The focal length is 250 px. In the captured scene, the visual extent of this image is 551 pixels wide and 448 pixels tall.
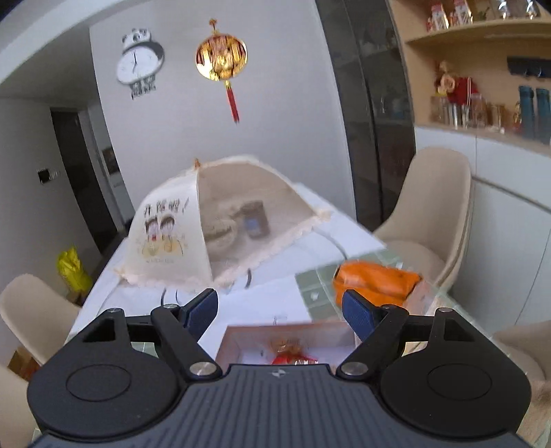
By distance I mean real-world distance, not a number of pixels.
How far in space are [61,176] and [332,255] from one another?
3303mm

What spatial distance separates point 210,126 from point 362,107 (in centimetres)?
109.5

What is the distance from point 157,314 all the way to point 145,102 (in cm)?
198.8

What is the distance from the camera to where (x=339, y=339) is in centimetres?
36.1

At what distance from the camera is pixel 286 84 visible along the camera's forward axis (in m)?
1.72

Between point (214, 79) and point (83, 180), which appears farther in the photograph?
point (83, 180)

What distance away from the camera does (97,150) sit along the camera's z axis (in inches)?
128.69

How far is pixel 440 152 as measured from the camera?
899 millimetres

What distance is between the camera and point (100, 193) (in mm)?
3306

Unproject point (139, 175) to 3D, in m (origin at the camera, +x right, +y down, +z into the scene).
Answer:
(-1.067, -0.442, 1.741)

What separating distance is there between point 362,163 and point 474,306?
4.280 feet

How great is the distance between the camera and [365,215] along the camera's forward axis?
210.4 cm

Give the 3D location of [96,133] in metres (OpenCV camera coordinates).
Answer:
(-2.914, -1.592, 3.127)

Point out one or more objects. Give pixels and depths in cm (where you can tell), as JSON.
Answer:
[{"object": "mesh food cover", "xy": [214, 234]}, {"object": "red-wrapped snack", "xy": [291, 355], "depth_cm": 36.9}, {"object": "orange bag", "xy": [375, 282], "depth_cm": 39.3}]

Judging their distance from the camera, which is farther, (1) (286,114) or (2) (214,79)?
(1) (286,114)

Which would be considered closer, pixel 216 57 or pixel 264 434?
pixel 264 434

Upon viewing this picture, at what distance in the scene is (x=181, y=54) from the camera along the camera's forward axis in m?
1.45

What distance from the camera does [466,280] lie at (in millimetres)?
1046
